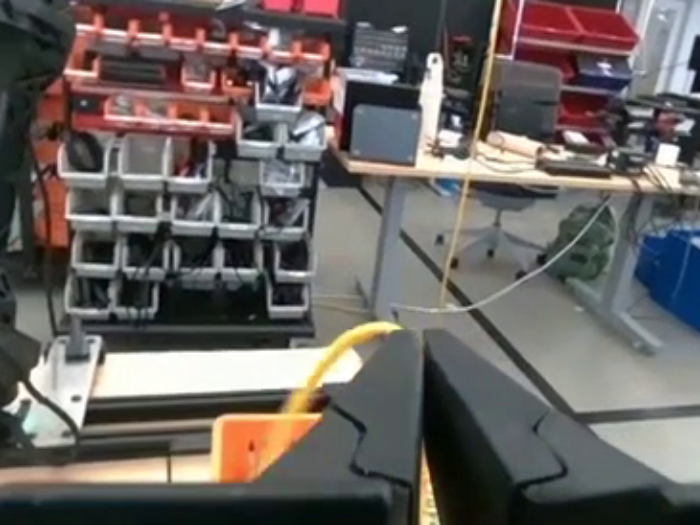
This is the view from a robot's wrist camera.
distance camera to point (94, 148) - 2.02 m.
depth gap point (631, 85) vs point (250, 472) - 4.34 m.
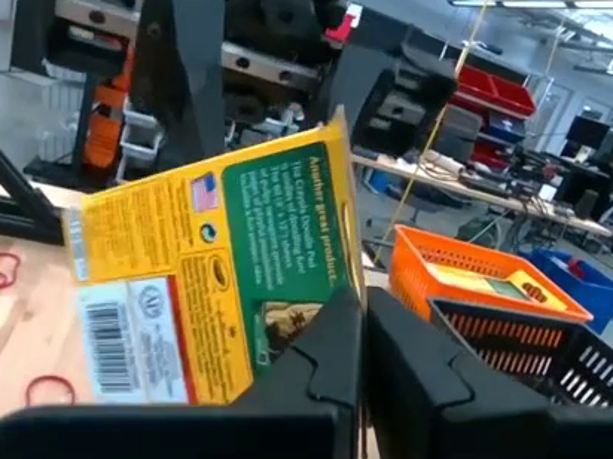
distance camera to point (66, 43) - 0.20 m.
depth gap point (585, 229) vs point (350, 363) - 2.63 m.
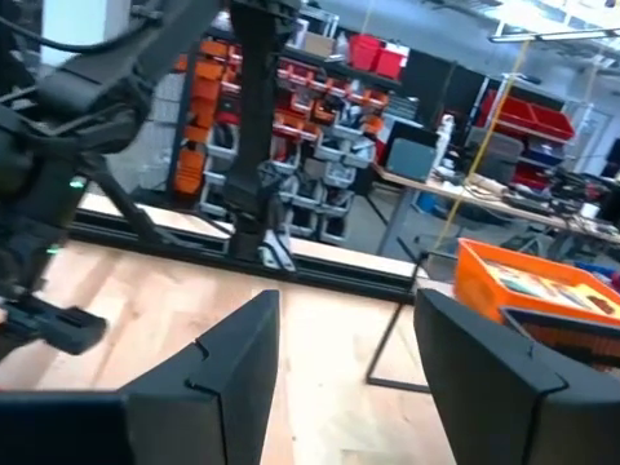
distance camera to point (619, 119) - 4.73 m.
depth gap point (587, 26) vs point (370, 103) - 2.28 m.
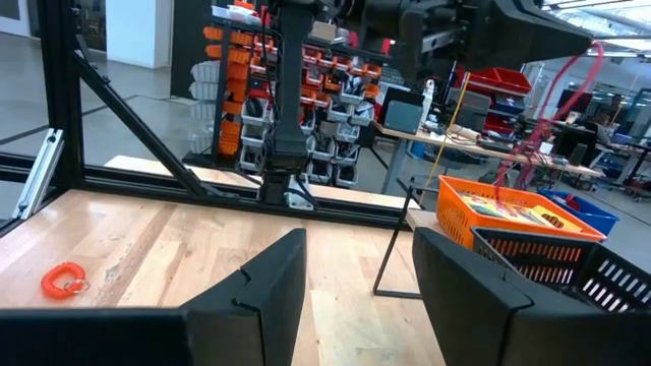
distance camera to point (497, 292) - 0.06 m.
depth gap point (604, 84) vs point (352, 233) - 3.92 m.
